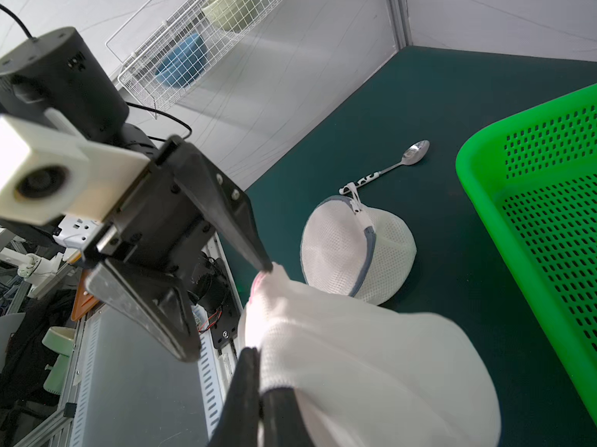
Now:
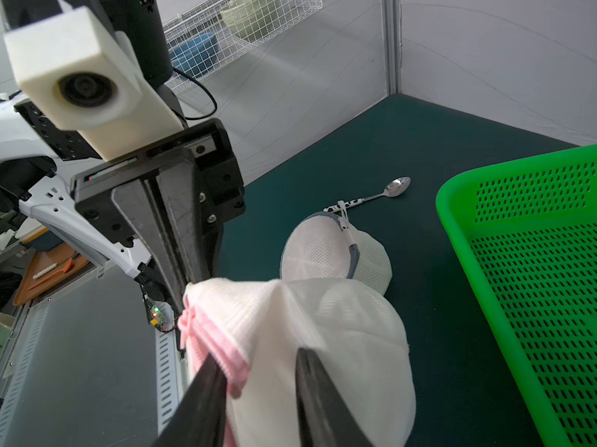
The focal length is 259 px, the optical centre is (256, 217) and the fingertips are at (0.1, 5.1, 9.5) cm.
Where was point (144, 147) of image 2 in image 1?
[122, 196]
